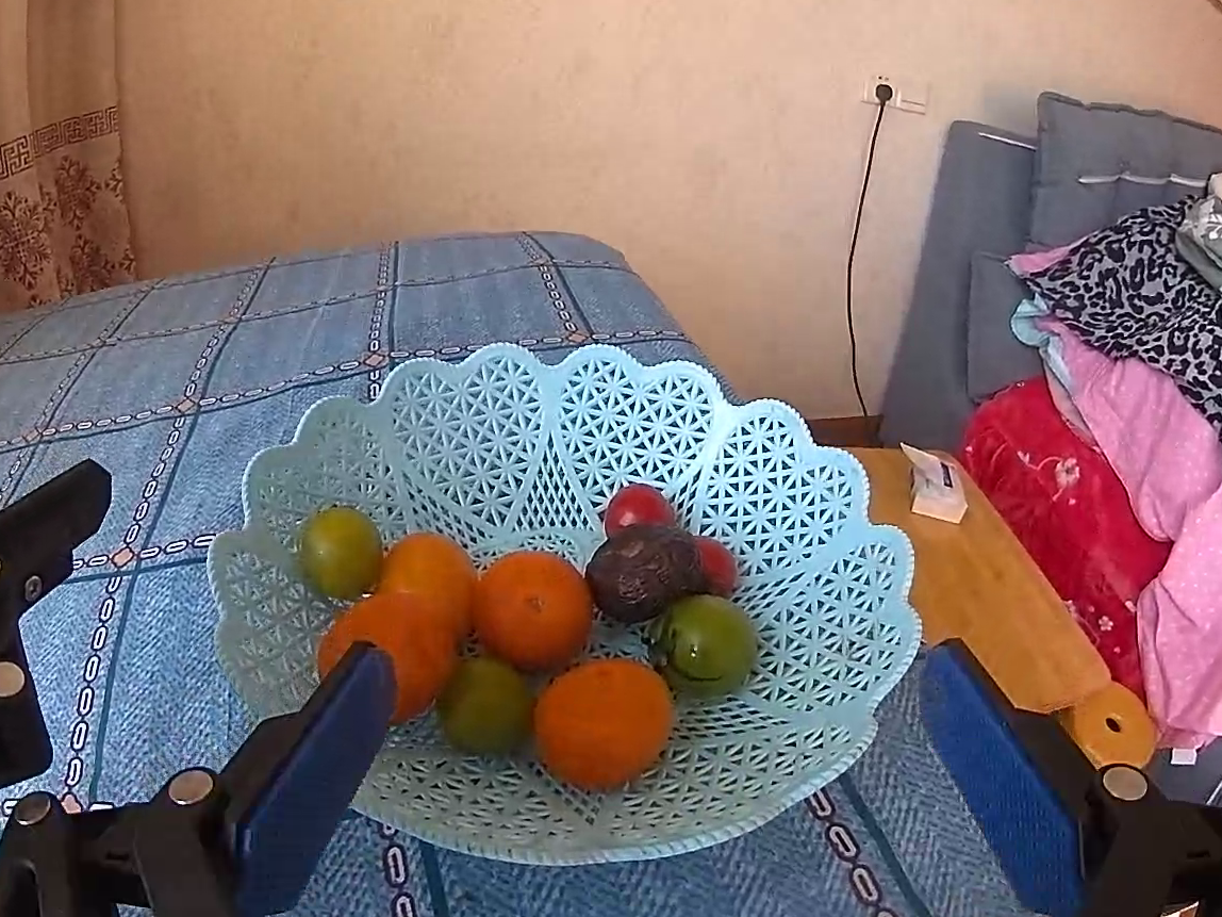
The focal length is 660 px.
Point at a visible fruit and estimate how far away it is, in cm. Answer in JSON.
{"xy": [534, 607], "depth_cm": 18.8}
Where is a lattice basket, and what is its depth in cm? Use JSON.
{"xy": [796, 575], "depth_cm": 23.0}
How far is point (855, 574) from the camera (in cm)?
21.1
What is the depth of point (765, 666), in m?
0.21
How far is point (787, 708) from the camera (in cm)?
18.2
